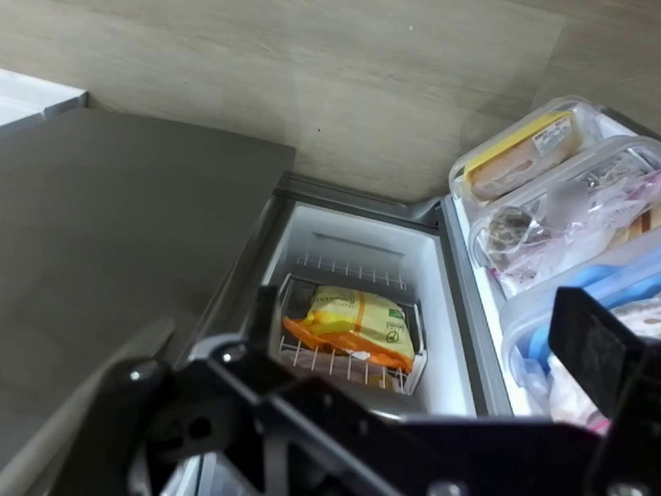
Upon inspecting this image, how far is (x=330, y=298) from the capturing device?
0.983 m

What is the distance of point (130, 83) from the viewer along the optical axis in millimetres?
1072

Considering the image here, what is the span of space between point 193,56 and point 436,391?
79.9cm

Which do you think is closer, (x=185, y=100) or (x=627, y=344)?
(x=627, y=344)

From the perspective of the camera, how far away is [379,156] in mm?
1106

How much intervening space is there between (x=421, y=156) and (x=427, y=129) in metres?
0.059

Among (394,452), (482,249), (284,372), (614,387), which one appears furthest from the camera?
(482,249)

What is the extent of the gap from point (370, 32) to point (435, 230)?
0.432 m

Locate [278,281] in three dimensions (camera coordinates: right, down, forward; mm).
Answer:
(-109, 70, 1052)

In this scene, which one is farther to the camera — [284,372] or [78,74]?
[78,74]

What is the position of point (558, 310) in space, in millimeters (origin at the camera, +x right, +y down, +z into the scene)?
(71, 19, 159)

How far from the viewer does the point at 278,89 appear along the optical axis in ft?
3.442

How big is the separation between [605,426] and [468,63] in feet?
2.413

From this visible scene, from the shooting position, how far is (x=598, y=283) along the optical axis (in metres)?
0.502

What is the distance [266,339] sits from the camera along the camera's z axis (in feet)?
0.415

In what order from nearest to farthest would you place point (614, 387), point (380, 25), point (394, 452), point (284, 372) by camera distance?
point (394, 452)
point (284, 372)
point (614, 387)
point (380, 25)

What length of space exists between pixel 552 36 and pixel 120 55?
85.4 cm

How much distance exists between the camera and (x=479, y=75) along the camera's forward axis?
3.277 ft

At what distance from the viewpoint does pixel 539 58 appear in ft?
3.200

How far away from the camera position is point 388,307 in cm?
99.5

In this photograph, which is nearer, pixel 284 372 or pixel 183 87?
pixel 284 372

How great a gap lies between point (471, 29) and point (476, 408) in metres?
0.693

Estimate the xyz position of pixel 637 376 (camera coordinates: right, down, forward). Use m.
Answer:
(0.061, 0.026, 0.103)
